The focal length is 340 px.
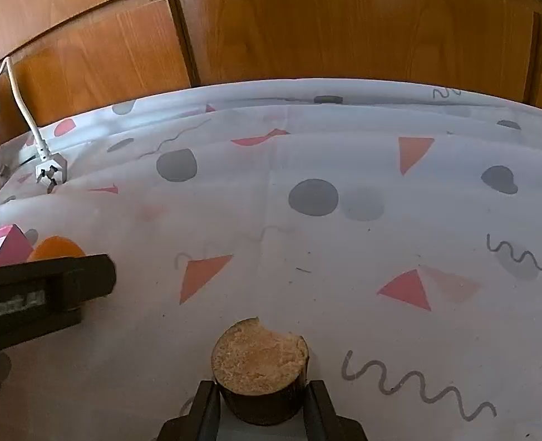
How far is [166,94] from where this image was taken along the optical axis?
0.347 metres

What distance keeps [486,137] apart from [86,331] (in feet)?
1.087

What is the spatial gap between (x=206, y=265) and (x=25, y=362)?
0.367 feet

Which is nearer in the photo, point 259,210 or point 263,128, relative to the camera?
point 259,210

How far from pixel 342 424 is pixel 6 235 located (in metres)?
0.216

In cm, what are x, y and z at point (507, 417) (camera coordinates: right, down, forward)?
(9.6, 7.0, 9.4)

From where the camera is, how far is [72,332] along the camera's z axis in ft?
0.480

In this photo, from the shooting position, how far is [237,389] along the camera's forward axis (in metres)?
0.098

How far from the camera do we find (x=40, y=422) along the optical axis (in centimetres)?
10.5

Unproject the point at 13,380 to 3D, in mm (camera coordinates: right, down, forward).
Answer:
(-131, 72, 122)

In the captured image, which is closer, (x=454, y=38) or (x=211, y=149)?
(x=211, y=149)

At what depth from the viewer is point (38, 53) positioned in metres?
0.337

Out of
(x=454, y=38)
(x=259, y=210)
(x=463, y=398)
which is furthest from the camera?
(x=454, y=38)

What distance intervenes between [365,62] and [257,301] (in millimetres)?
295

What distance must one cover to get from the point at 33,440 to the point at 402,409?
0.156 meters

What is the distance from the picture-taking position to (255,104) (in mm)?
344

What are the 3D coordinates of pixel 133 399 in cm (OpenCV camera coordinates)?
(-5.6, 7.0, 11.7)

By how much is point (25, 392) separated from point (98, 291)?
65 mm

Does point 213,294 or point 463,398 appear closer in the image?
point 463,398

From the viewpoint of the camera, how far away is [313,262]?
17.2 centimetres

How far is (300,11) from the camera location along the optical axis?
0.309 meters

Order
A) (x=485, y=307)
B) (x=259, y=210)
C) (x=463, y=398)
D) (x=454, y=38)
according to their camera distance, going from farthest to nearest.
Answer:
1. (x=454, y=38)
2. (x=259, y=210)
3. (x=485, y=307)
4. (x=463, y=398)

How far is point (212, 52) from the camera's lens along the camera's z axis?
0.345 m
